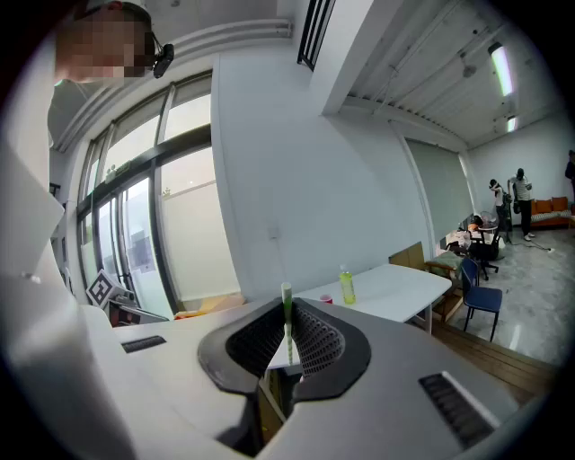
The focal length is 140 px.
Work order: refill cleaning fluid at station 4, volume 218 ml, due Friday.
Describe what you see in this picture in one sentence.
A gripper with black jaws is at a slim green object, with a white table holding a yellow-green bottle ahead, tall windows to the left, and a room with chairs and dark figures to the right.
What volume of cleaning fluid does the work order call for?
218 ml
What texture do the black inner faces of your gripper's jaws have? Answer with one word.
Mesh
The point at (287, 313) to pixel (351, 167), how far, in centimetres? Roughly is fine. Number only.
142
how far away is pixel (385, 236) from the camera in this shot
Measure in centimetres. Roughly is fine. Number only.
119
Who is nearer to the camera, the point at (287, 313) or pixel (287, 211)?
point at (287, 313)
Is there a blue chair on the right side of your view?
Yes, a blue chair stands on the floor at the right.
Less than 300 centimeters between the lens and pixel (314, 274)? Yes or no?
yes
